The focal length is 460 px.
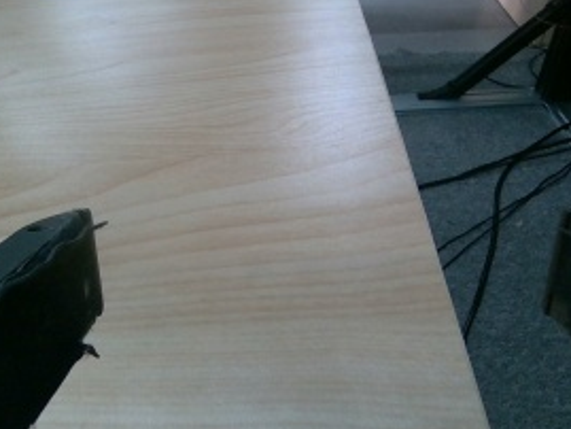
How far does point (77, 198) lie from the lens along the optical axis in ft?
0.620

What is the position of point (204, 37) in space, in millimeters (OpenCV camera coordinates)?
(-51, -112, 288)

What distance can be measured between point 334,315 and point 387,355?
0.020 meters

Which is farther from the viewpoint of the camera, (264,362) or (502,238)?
(502,238)

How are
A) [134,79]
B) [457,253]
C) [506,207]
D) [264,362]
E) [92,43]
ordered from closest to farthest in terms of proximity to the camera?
[264,362], [134,79], [92,43], [457,253], [506,207]

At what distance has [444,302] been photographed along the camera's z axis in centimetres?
14.1

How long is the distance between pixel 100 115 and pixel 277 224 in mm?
122

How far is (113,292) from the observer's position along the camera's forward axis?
0.154m

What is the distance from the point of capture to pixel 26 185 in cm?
19.8

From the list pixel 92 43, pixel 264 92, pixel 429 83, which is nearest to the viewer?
pixel 264 92

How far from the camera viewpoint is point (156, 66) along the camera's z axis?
0.265m

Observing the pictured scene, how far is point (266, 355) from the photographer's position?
0.440 feet

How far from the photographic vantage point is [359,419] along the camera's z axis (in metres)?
0.120

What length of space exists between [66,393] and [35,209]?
0.087 meters

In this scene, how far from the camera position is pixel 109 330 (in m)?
0.144

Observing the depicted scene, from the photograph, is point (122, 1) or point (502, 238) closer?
point (122, 1)

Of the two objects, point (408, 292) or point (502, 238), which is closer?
point (408, 292)

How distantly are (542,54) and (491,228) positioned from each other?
30.72 inches

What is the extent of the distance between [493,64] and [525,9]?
575 mm

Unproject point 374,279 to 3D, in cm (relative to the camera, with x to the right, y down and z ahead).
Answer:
(2.9, 2.1, 15.0)

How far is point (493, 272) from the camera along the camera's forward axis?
0.938m

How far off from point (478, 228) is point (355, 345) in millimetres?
973

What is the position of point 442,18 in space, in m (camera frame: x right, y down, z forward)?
(0.615, -0.769, 1.777)
